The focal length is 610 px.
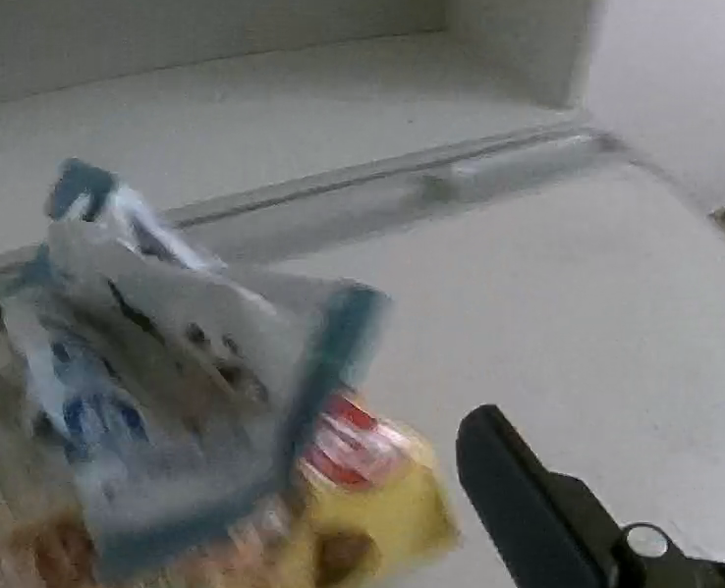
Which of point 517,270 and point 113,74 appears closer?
point 517,270

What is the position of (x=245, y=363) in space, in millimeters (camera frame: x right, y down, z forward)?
(-24, 15, 123)

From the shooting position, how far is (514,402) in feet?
0.823

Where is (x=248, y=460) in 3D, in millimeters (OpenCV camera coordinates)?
(-23, 35, 120)

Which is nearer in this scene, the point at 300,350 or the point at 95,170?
the point at 300,350

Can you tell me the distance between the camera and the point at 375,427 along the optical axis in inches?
6.47

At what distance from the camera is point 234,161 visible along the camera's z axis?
33.1 centimetres

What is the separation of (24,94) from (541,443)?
37.9 centimetres

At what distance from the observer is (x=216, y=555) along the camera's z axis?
0.426ft

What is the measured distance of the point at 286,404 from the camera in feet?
0.392

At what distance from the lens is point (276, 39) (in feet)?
1.417

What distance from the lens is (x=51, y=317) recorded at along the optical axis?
5.35 inches

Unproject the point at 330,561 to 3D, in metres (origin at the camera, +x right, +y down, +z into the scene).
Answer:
(-0.006, 0.075, 0.158)

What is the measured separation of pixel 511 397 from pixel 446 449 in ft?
0.134

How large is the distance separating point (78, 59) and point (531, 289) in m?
0.323

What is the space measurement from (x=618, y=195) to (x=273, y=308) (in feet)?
1.046

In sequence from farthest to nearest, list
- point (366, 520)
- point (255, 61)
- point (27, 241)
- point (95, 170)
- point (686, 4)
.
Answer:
point (686, 4) > point (255, 61) > point (27, 241) > point (95, 170) > point (366, 520)

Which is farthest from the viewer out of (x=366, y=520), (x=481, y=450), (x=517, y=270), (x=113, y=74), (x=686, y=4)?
(x=686, y=4)

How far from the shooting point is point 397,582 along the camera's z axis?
0.192m

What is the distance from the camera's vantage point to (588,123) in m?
0.433

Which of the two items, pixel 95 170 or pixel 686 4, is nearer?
pixel 95 170

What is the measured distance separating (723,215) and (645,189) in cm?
144.6

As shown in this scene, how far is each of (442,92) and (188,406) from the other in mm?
359
